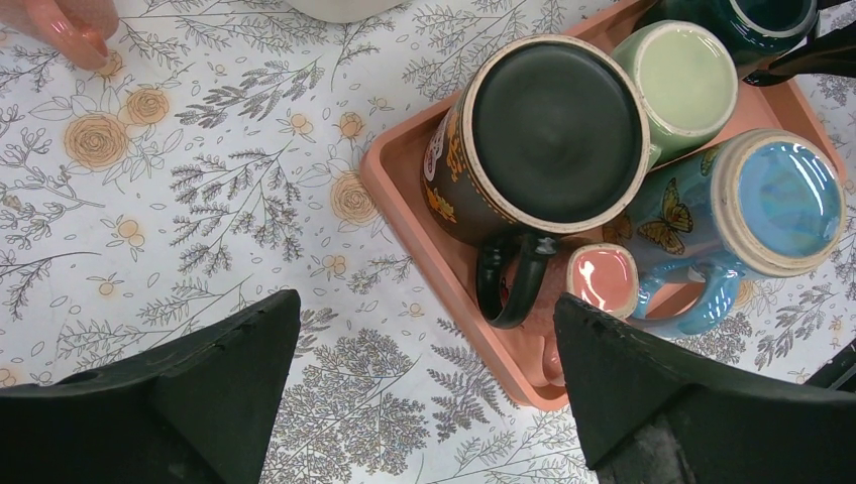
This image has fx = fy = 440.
axial distance tip to the blue butterfly mug located at x=732, y=217: 7.6 centimetres
the blue butterfly mug located at x=732, y=217 left-right offset from the gripper axis: 16.1 centimetres to the right
jaw tips to the pink mug located at x=61, y=25 forward along the gripper's axis: 15.7 centimetres
